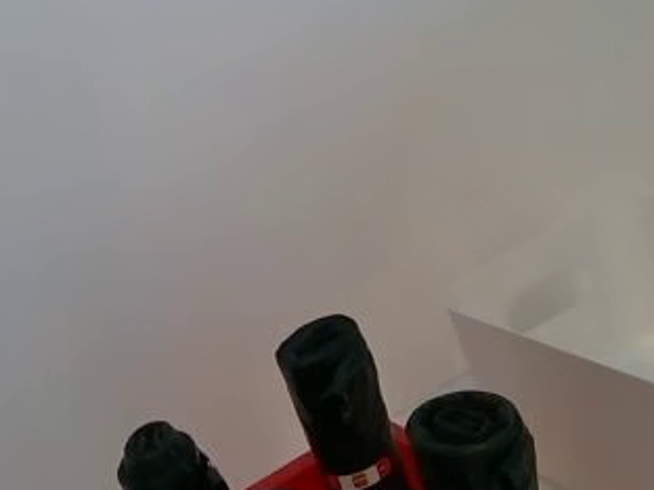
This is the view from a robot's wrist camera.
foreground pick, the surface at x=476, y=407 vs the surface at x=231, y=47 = surface at x=476, y=407
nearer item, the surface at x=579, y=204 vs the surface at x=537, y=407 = surface at x=537, y=407
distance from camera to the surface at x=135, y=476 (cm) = 35.3
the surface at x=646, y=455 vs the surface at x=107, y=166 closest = surface at x=646, y=455
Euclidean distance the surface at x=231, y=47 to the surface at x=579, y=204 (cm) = 33.7
